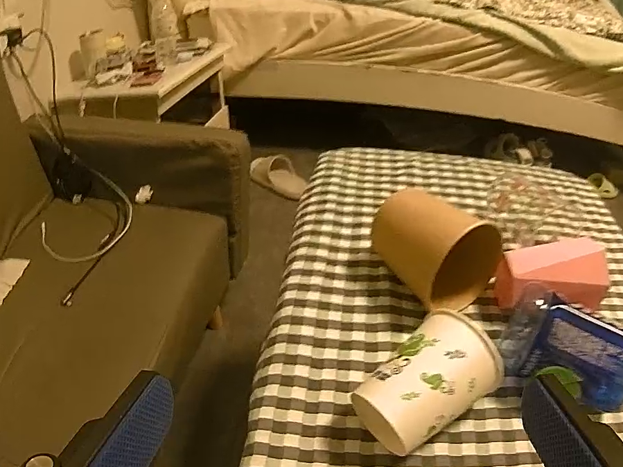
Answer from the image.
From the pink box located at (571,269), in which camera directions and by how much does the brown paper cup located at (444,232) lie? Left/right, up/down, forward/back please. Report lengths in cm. left by 11.6 centimeters, then up by 2.9 centimeters, then back by 1.3 centimeters
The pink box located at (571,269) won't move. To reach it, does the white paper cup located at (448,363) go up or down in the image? up
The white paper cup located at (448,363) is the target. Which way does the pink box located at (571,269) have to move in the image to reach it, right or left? left
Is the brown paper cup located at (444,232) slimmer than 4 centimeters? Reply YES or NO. NO
